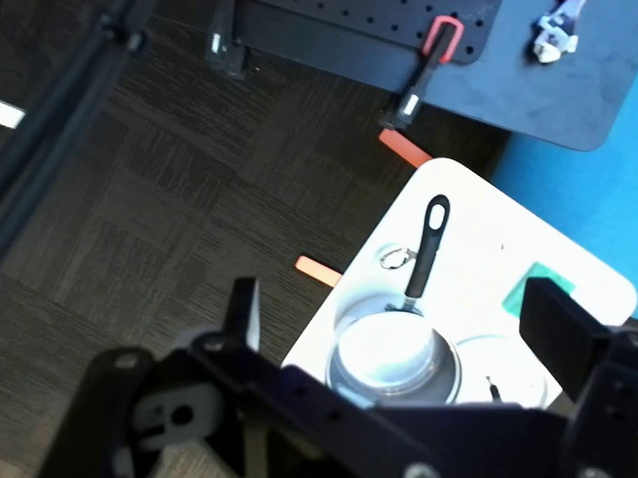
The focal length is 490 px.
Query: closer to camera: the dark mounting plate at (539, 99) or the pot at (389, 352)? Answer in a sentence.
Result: Comparing how far the dark mounting plate at (539, 99) and the pot at (389, 352) are from the camera, the nearer is the dark mounting plate.
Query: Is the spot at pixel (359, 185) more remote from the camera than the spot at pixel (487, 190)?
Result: yes
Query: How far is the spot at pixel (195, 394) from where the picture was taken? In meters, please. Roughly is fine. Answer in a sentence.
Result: From where the picture was taken, the spot at pixel (195, 394) is about 0.1 m away.
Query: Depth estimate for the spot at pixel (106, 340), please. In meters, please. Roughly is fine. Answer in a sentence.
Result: The camera sees the spot at pixel (106, 340) at a depth of 1.4 m.
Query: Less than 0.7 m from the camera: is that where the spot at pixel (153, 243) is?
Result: no
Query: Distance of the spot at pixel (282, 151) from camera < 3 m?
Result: yes
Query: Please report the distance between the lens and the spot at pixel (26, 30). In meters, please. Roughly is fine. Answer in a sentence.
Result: In this image, the depth of the spot at pixel (26, 30) is roughly 1.2 m.
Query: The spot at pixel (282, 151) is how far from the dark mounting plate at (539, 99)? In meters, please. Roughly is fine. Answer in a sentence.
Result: The real-world distance between the dark mounting plate at (539, 99) and the spot at pixel (282, 151) is approximately 0.8 m.
